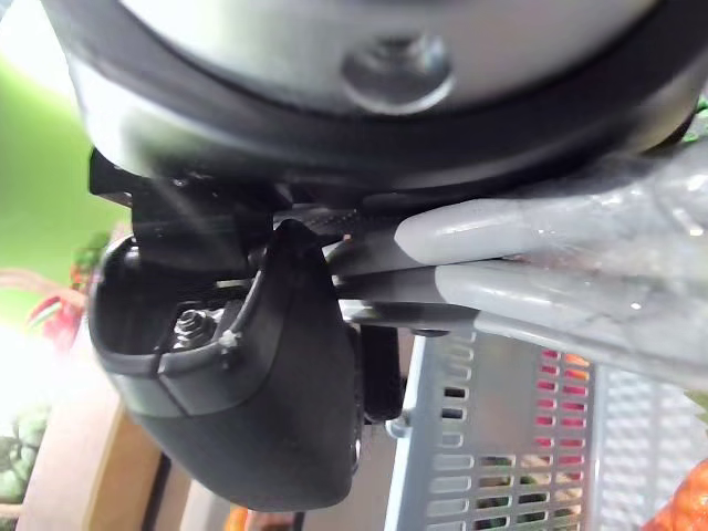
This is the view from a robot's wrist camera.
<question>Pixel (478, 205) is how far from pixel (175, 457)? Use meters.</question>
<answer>0.074 m</answer>
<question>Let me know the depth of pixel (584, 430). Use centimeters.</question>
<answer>25.1 cm</answer>
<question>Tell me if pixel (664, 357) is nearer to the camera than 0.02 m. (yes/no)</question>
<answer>No</answer>
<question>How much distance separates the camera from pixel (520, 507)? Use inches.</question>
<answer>8.9 in</answer>
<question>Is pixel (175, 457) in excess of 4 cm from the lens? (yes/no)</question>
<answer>Yes</answer>
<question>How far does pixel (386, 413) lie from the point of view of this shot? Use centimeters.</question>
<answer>11.0 cm</answer>
